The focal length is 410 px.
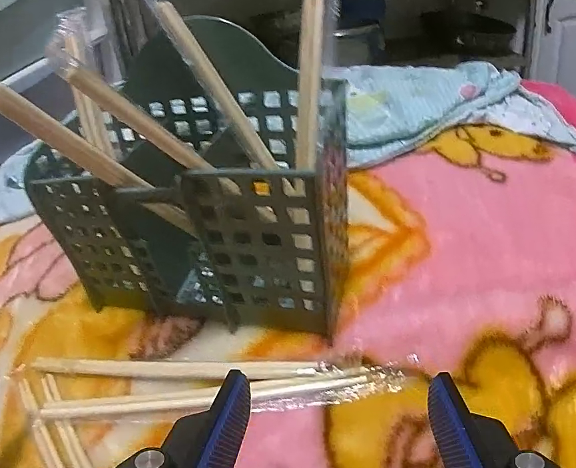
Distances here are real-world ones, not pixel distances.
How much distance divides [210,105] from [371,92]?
0.25 metres

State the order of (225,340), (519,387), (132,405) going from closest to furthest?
1. (519,387)
2. (132,405)
3. (225,340)

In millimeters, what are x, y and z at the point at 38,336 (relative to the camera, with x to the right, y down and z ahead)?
(-187, 69, 256)

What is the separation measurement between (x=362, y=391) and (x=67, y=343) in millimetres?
198

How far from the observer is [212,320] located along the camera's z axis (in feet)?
0.80

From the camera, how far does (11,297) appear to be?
0.30 m

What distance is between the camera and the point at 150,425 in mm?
193

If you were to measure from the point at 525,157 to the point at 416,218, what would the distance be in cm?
15.3

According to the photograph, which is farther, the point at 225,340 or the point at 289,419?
the point at 225,340

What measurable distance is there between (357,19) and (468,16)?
1.744ft

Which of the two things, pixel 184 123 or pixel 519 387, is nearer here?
pixel 519 387

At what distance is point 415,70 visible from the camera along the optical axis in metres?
0.54

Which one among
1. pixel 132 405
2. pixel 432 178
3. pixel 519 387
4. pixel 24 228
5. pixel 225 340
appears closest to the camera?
pixel 519 387

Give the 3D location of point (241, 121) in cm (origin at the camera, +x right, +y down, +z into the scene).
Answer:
(-2.6, -6.1, 21.4)

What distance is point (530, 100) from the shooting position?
0.45m

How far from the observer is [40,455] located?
18.3cm

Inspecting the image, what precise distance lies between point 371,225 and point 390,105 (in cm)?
17.7

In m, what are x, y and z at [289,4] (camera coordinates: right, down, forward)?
(-0.015, -0.683, 1.078)

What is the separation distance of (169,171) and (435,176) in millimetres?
216

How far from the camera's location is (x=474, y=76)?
1.575 ft

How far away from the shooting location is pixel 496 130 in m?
0.38

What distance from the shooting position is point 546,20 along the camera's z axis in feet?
3.29

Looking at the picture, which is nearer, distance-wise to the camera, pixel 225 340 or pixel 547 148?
pixel 225 340
